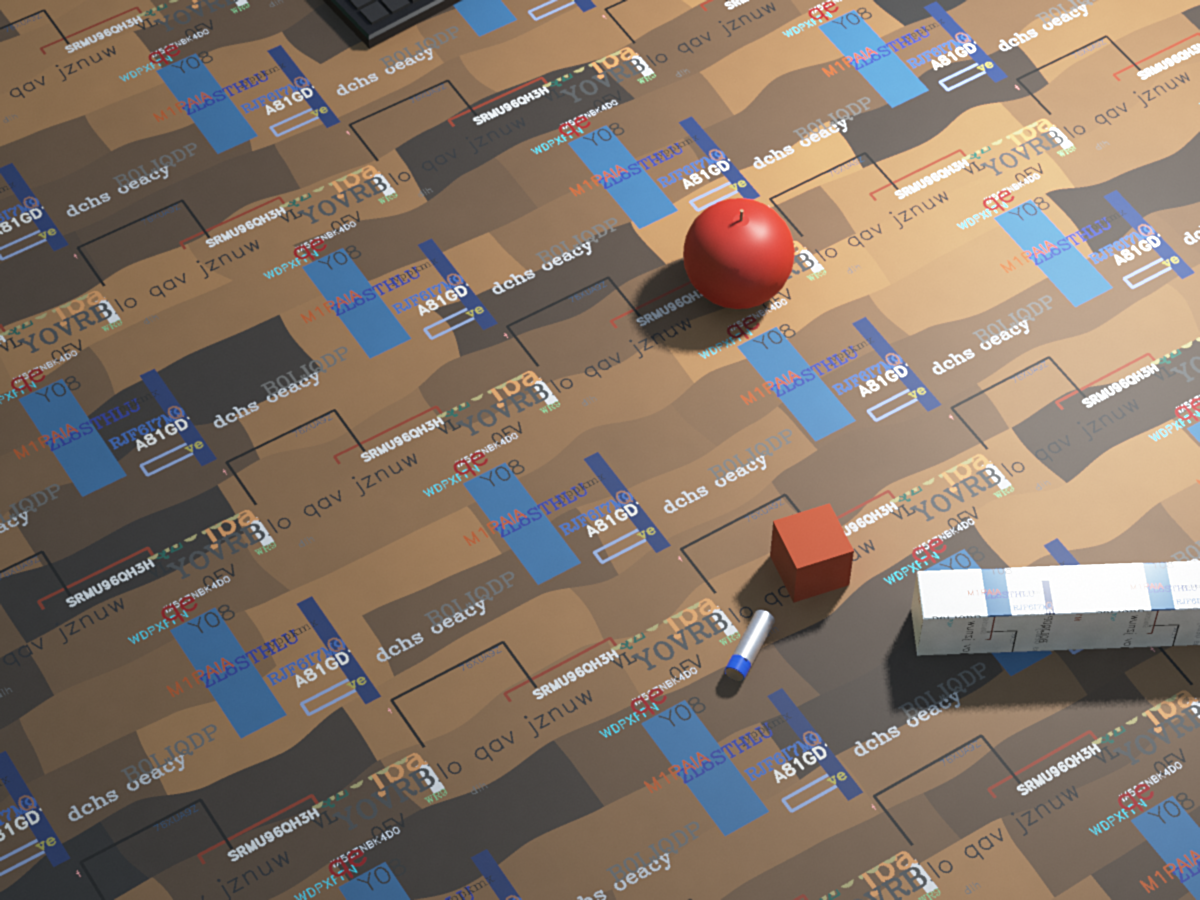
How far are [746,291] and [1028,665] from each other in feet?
1.10

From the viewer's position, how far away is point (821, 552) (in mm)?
2084

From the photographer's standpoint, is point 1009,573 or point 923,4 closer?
point 1009,573

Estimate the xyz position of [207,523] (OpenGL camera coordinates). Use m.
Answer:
(-0.265, -0.050, -2.142)

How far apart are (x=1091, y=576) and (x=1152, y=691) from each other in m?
0.09

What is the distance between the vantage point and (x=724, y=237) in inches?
86.80

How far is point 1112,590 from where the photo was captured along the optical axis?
2063 millimetres

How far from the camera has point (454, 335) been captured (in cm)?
223.9

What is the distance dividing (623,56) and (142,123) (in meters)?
0.36

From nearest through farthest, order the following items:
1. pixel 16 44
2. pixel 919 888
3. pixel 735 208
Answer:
1. pixel 919 888
2. pixel 735 208
3. pixel 16 44

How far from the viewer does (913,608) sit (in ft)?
6.87

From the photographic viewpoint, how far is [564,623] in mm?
2097

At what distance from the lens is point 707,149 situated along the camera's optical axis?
7.694 ft

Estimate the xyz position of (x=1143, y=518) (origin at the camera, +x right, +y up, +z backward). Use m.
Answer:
(0.369, -0.046, -2.152)

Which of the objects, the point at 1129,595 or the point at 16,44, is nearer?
the point at 1129,595

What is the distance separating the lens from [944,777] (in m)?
2.03

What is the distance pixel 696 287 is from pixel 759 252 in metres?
0.06
